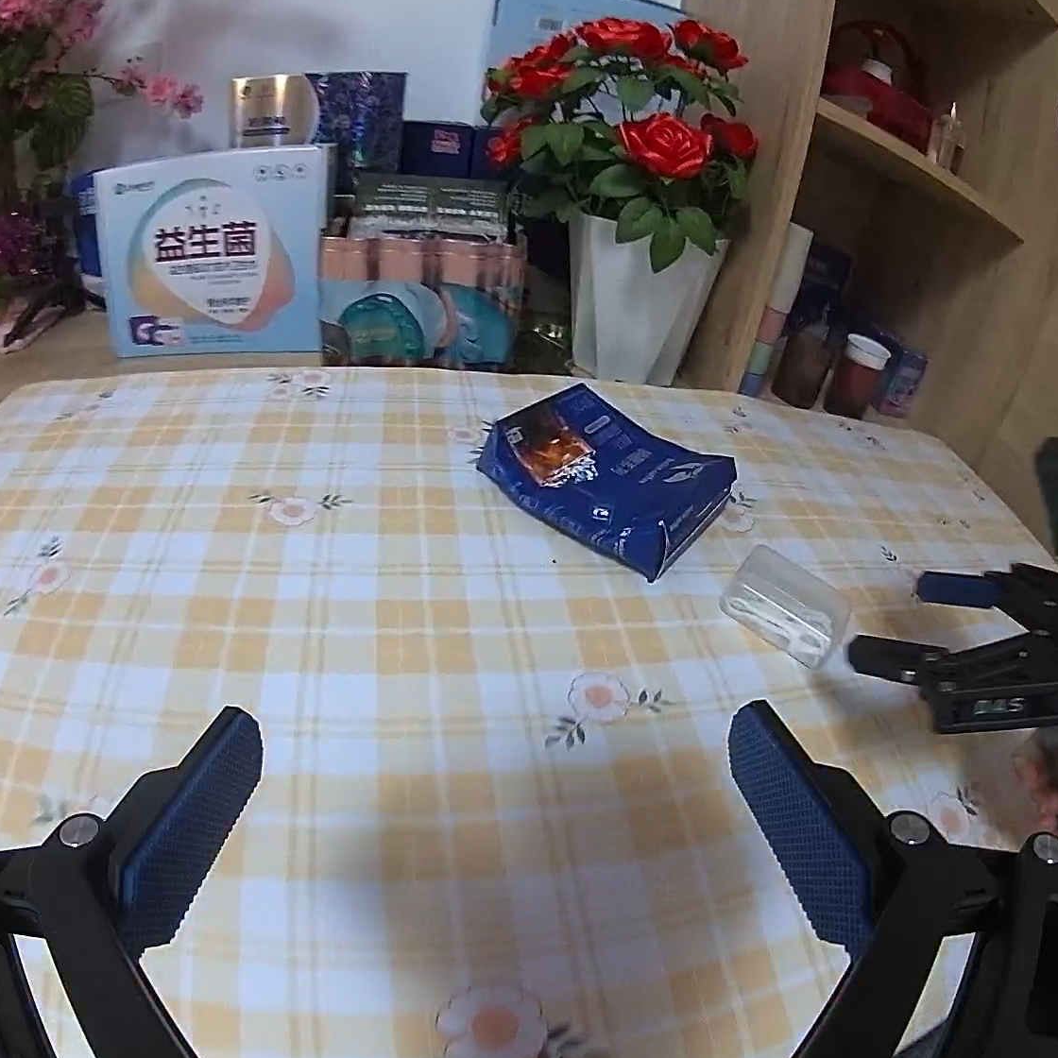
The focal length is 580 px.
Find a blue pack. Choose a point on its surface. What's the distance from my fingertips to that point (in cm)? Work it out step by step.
Where the fingertips would meet: at (489, 693), depth ≈ 13.1 cm
Blue pack: at (571, 461), depth ≈ 40.8 cm
Forward = object depth - fingertip depth = 40.8 - 13.1 = 27.7 cm
Right of the fingertips ≈ 5.7 cm
Down from the fingertips ≈ -9.1 cm
Total distance = sqrt(forward^2 + right^2 + down^2) = sqrt(27.7^2 + 5.7^2 + (-9.1)^2) = 29.7 cm
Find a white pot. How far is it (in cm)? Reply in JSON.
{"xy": [634, 320], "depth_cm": 56.3}
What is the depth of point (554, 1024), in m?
0.158
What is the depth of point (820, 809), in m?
0.074
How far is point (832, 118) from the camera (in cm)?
38.3
